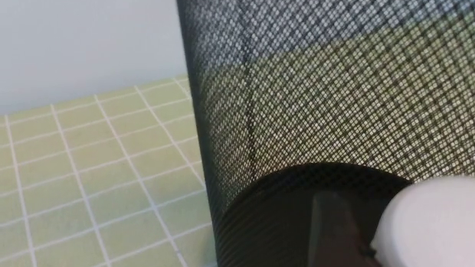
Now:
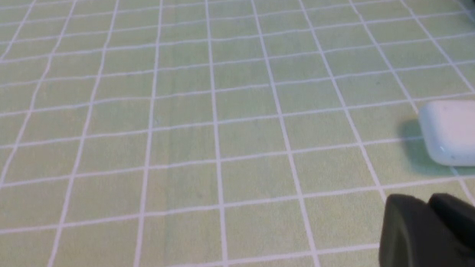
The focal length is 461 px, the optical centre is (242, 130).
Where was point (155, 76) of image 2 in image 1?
out of view
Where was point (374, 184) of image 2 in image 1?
out of view
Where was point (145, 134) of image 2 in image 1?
out of view
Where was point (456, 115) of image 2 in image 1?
out of view
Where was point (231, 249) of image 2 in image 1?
out of view
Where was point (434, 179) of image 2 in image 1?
out of view
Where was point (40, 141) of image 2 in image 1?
out of view
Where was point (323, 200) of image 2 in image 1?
out of view
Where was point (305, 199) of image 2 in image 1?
out of view
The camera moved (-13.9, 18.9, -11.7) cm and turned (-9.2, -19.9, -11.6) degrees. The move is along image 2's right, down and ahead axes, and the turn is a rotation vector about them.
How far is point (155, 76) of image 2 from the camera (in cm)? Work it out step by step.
Match in image 1: out of view, so can't triangulate
Depth ≈ 38.9 cm
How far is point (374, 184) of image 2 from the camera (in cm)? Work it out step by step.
Match in image 1: out of view, so can't triangulate
Depth ≈ 28.4 cm
